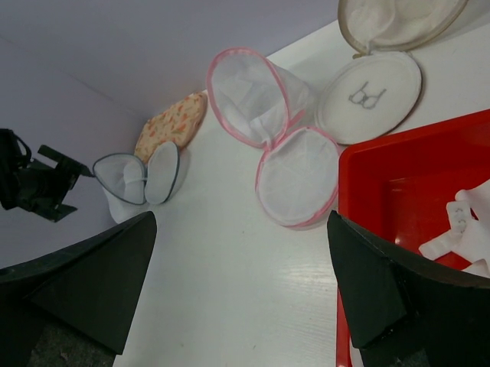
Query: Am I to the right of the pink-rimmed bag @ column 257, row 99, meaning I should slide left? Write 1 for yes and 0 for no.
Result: 0
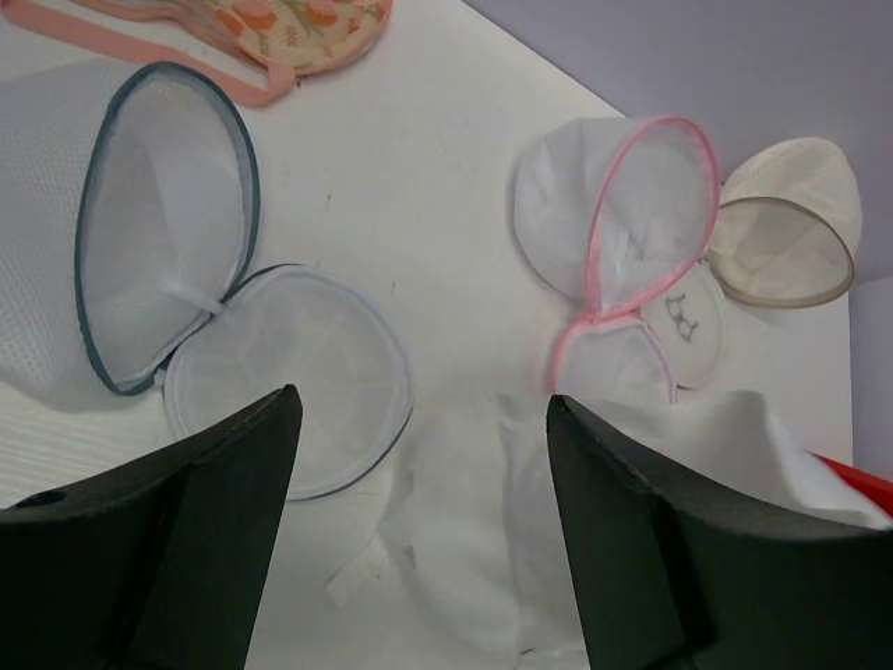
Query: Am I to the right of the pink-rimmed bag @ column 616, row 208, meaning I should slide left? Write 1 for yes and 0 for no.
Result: 0
